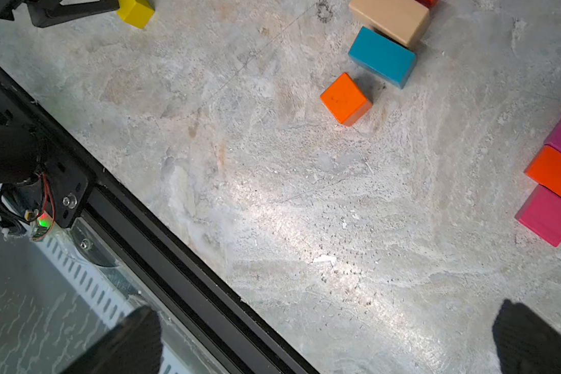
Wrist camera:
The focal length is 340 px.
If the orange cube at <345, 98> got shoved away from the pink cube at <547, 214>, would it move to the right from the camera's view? no
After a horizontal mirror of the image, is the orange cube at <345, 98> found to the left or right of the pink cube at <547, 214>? right
